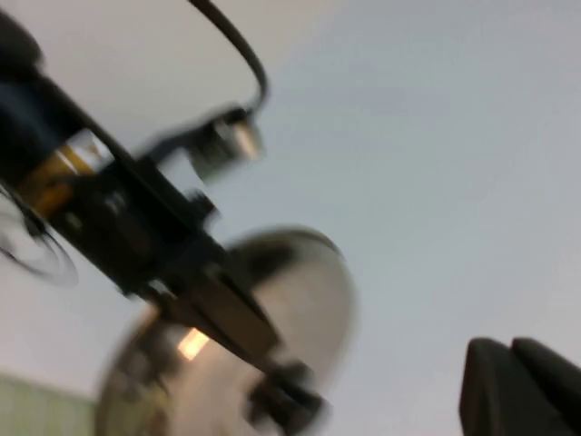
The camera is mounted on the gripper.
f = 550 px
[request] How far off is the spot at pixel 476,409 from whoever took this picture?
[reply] 10.8 cm
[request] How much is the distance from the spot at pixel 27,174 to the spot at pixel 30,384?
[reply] 55.5 cm
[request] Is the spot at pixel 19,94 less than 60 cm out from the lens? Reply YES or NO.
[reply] YES
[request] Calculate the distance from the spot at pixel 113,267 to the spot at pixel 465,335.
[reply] 51.9 cm
